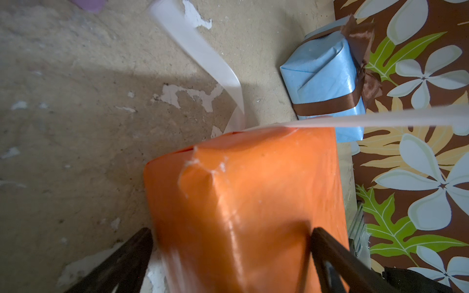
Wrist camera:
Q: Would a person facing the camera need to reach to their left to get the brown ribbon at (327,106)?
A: yes
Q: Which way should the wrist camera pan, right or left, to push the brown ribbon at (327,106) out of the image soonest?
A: left
